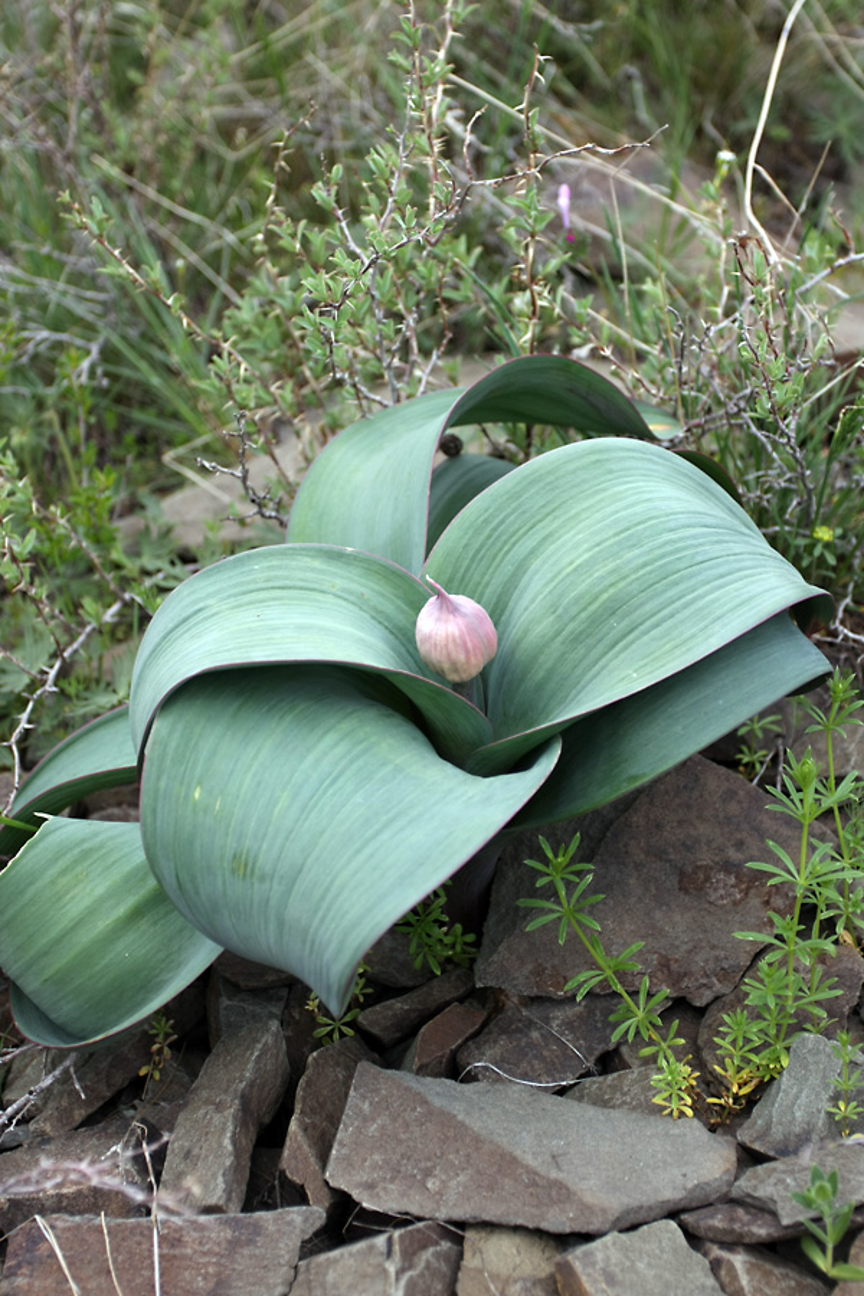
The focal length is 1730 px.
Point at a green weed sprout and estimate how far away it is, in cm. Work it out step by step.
Position in the image: (612, 972)
Edge pixels: (540, 837), (693, 1113)
Size in the image = √((693 − 540)² + (1113 − 837)²) = 316 px
Actual size ≈ 12.0 cm
Distance = focal length × actual size ÷ size in the image = 1730 × 12.0 ÷ 316 = 65.7 cm
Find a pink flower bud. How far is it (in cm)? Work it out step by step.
Position in the image: (455, 635)
Edge pixels: (426, 576), (473, 678)
Size in the image = √((473 − 426)² + (678 − 576)²) = 112 px
Actual size ≈ 4.1 cm
Distance = focal length × actual size ÷ size in the image = 1730 × 4.1 ÷ 112 = 63.3 cm
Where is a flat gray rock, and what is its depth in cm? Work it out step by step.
Position in the image: (517, 1155)
Edge pixels: (336, 1138), (733, 1175)
Size in the image = √((733 − 336)² + (1175 − 1138)²) = 399 px
Actual size ≈ 14.7 cm
Distance = focal length × actual size ÷ size in the image = 1730 × 14.7 ÷ 399 = 63.7 cm
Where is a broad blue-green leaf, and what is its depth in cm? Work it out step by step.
Position in the image: (308, 814)
Edge pixels: (141, 799), (496, 831)
Size in the image = √((496 − 141)² + (831 − 799)²) = 356 px
Actual size ≈ 12.3 cm
Distance = focal length × actual size ÷ size in the image = 1730 × 12.3 ÷ 356 = 59.8 cm
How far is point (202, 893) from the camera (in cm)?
60.6
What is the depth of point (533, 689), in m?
0.655
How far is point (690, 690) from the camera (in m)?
0.646
